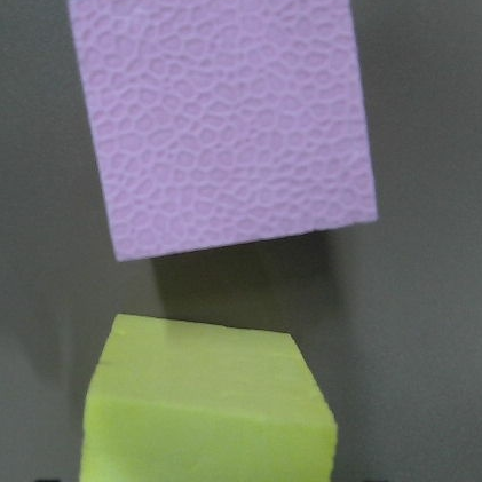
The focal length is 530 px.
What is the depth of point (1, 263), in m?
0.191
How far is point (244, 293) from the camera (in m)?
0.189
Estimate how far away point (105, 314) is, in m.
0.192
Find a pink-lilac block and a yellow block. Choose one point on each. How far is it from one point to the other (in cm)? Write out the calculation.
Pink-lilac block: at (227, 139), depth ≈ 12.0 cm
Yellow block: at (203, 412), depth ≈ 12.8 cm
Difference in the image plane ≈ 6.6 cm
Depth difference = 12.8 − 12.0 = 0.8 cm
Straight-line distance = √(difference in the image plane² + depth difference²) = √(6.6² + 0.8²) = 6.6 cm
